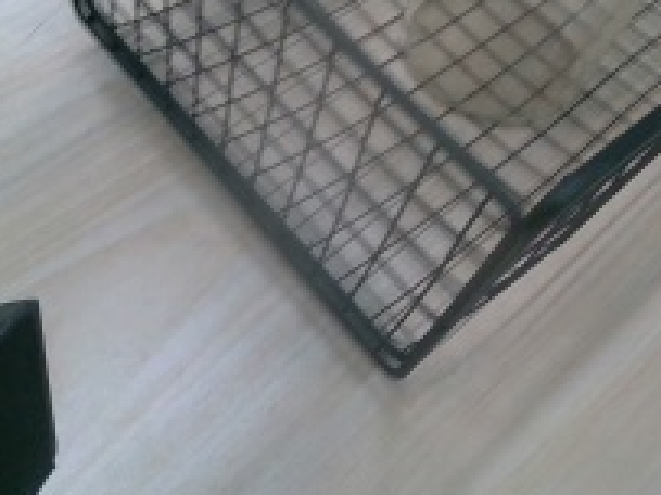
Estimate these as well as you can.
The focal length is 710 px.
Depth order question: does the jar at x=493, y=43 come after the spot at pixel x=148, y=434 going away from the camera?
yes
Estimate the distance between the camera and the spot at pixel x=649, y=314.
20.7 centimeters
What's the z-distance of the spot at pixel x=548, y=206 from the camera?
11.2 centimeters
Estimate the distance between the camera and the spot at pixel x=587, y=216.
21.5 centimeters
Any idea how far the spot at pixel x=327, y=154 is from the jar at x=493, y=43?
5.7 centimeters
